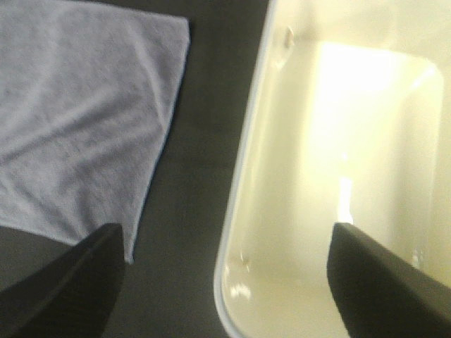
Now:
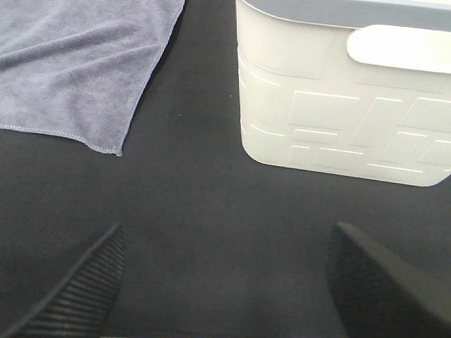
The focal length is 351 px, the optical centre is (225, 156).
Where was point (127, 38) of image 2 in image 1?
[126, 112]
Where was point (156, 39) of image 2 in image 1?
[157, 116]
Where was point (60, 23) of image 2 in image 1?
[55, 91]
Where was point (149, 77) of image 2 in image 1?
[153, 169]
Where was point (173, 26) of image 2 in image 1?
[174, 98]
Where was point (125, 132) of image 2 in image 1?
[134, 235]
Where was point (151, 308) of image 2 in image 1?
out of view
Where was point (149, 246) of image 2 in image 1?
out of view
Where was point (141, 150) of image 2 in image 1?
[149, 258]
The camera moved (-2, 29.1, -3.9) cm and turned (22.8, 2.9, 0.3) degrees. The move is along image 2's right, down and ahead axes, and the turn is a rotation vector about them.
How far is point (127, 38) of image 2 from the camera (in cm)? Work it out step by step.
Same point in image 1: (126, 112)
Lens distortion: small
Corrected for the turn = (126, 112) rotated by (-22.8, -2.9, -0.3) degrees = (103, 255)
Disparity in y = 255 - 38 = 217 px
Pixels from centre = 255 - 156 = 99 px
Depth = (focal length * move down - pixels from centre * move ahead) / disparity = (351 * 29.1 - 99 * (-3.9)) / 217 = (10214.1 - (-386.1)) / 217 = 10600.2 / 217 = 48.8 cm
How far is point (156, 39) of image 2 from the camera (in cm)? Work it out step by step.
Same point in image 1: (157, 116)
Lens distortion: small
Corrected for the turn = (157, 116) rotated by (-22.8, -2.9, -0.3) degrees = (136, 259)
Disparity in y = 259 - 39 = 220 px
Pixels from centre = 259 - 156 = 103 px
Depth = (focal length * move down - pixels from centre * move ahead) / disparity = (351 * 29.1 - 103 * (-3.9)) / 220 = (10214.1 - (-401.7)) / 220 = 10615.8 / 220 = 48.3 cm
